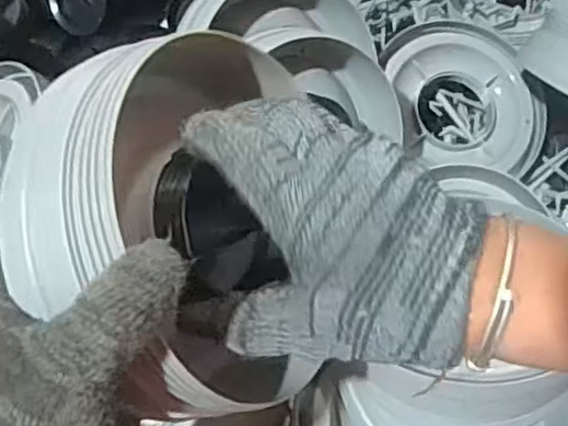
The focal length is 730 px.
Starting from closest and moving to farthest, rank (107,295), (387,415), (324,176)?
1. (107,295)
2. (324,176)
3. (387,415)

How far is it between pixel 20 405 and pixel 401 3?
23.05 inches

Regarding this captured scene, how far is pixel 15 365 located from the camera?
240 millimetres

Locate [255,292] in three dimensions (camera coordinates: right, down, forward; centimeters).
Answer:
(-1.0, 3.1, 28.9)

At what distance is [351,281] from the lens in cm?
25.4

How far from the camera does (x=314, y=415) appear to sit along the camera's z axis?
1.465ft

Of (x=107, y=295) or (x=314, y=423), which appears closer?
(x=107, y=295)

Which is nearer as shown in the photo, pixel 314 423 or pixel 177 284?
pixel 177 284

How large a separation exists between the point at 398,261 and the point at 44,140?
0.133m

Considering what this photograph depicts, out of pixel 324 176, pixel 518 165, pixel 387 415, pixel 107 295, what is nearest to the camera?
pixel 107 295

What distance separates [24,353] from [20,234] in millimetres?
45

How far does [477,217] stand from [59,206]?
150mm

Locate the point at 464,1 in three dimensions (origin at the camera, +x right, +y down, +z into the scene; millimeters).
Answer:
(180, -211, 702)

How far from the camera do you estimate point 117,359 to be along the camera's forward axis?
23.3 centimetres

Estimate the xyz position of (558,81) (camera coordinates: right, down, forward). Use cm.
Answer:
(21.7, -10.4, 55.1)

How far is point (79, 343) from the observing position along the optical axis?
23.0cm

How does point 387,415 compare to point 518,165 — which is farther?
point 518,165

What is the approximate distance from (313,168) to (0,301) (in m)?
0.117

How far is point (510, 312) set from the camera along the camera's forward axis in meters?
0.262

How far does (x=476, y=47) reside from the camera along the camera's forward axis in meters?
0.625

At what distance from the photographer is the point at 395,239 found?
10.05 inches

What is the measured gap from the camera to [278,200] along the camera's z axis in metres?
0.258
